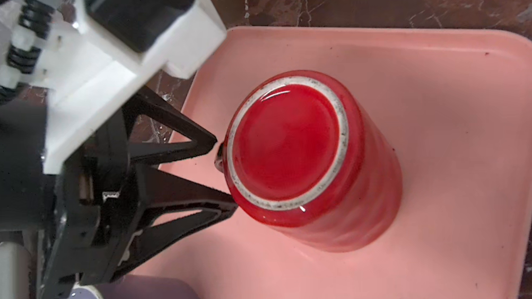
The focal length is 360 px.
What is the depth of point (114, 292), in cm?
22.7
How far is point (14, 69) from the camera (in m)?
0.13
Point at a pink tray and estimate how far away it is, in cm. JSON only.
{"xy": [455, 90], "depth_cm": 23.3}
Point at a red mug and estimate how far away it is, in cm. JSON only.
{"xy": [306, 159], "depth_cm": 17.8}
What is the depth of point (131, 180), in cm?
16.2
